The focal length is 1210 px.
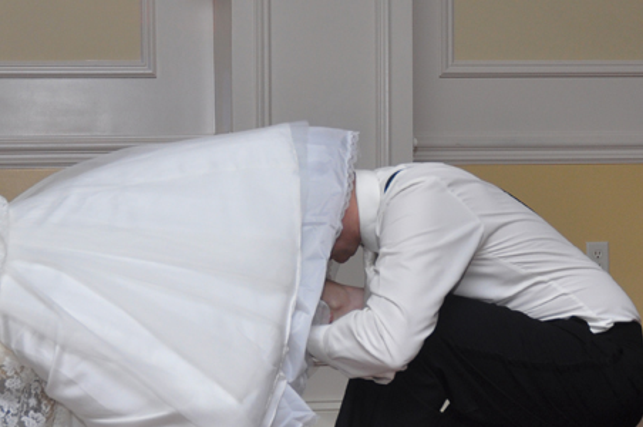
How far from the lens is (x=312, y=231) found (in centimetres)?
190

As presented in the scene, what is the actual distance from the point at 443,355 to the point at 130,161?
62cm

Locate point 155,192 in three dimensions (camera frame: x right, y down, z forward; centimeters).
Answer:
(-27, -3, 195)

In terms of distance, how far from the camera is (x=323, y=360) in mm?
1901

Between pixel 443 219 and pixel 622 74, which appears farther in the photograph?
pixel 622 74

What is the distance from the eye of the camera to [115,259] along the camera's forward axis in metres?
1.86

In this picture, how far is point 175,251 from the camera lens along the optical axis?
187cm

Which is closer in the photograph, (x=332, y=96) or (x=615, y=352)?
(x=615, y=352)

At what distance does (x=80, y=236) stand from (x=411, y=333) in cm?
54

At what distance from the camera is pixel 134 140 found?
11.7ft

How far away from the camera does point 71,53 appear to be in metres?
3.52

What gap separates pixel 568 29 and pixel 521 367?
6.45 ft

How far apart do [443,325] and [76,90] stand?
1.89 metres

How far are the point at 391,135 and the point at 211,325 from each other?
1.59 m

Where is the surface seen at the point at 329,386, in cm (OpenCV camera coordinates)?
(2, 48, 335)

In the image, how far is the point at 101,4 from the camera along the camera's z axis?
139 inches

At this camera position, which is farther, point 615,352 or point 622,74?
point 622,74

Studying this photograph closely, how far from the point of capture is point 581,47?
12.2 ft

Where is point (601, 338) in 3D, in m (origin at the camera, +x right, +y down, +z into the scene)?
(0.46, 0.21, 2.03)

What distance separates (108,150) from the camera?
3541mm

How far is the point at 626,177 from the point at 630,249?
0.22 m
